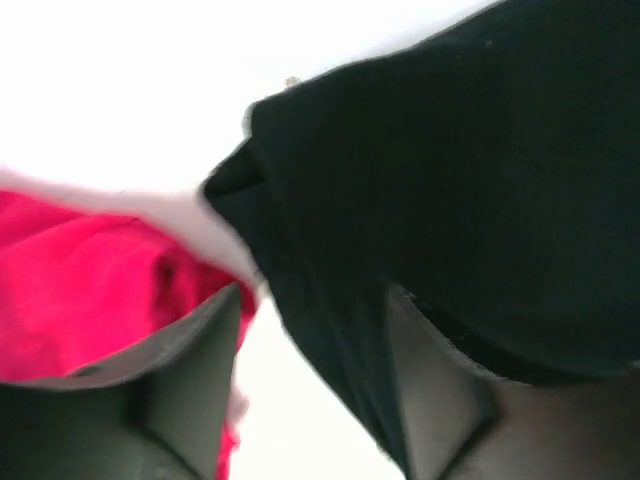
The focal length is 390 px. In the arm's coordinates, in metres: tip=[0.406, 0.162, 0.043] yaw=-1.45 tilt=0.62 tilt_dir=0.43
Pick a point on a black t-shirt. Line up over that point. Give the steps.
Black t-shirt: at (480, 201)
Where the gripper would land: (318, 285)
Offset right in the picture ≈ 0.059 m
Offset up in the picture ≈ 0.035 m
Picture right, in the arm's axes = (cos(yaw), sin(yaw)) = (cos(-1.45), sin(-1.45)) = (0.121, -0.993)
Picture up, in the arm's axes = (-sin(yaw), cos(yaw)) = (0.993, 0.121)
Move = offset right · picture right + offset up · picture up = 0.059 · (0.121, -0.993) + 0.035 · (0.993, 0.121) = (0.042, -0.054) m
Goal = tip + move = (0.406, 0.162) + (0.042, -0.054) = (0.448, 0.108) m
Distance to move = √(0.042² + (-0.054)²) = 0.068 m
Lined up already (within 0.02 m)? 0.068 ≥ 0.02, so no
